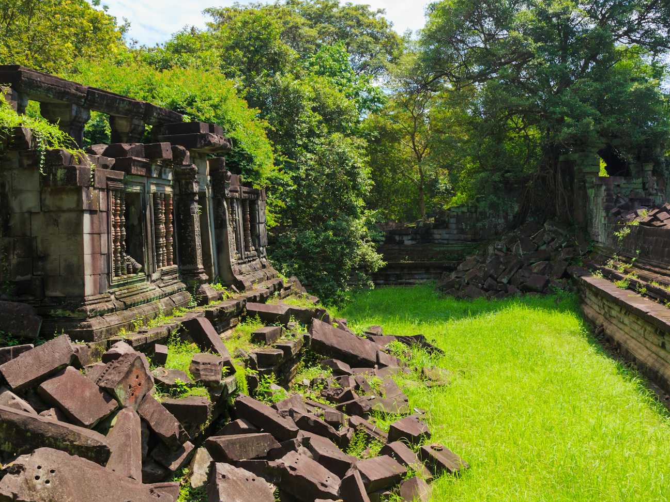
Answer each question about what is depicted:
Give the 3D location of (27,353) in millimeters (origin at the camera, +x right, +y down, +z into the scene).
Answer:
(-2158, 715, 4051)

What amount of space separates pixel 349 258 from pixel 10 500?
10.6 meters

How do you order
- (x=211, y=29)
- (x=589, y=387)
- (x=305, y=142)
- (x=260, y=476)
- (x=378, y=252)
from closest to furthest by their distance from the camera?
(x=260, y=476)
(x=589, y=387)
(x=305, y=142)
(x=378, y=252)
(x=211, y=29)

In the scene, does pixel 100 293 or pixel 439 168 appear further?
pixel 439 168

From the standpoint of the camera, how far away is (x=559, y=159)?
56.3ft

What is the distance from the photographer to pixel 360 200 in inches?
562

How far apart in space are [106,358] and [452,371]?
4.68m

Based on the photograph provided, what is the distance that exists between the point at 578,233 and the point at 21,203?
14.9 metres

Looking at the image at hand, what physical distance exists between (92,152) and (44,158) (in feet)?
4.30

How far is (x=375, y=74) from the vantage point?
2817 centimetres

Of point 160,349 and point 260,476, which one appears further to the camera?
point 160,349

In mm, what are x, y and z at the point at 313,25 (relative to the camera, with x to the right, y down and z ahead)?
(-1079, -11802, 28677)

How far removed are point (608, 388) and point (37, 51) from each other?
1916cm

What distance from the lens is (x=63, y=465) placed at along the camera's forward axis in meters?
3.25

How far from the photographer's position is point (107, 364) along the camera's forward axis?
14.8 ft

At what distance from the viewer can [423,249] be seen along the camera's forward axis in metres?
19.6

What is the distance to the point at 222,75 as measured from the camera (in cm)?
1504

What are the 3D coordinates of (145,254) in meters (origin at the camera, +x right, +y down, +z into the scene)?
(-2.30, 0.04, 6.90)

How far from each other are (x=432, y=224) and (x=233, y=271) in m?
12.2

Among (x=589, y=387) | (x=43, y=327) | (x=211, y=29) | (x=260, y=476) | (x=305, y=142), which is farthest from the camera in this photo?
(x=211, y=29)

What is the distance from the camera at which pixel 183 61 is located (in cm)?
1837

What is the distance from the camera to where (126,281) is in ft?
20.9

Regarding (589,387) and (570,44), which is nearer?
(589,387)
